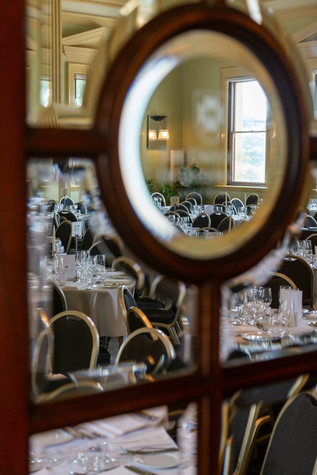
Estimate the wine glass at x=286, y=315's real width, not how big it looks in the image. 8 centimetres
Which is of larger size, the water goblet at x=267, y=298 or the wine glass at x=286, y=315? the wine glass
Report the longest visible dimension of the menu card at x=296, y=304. 20 centimetres
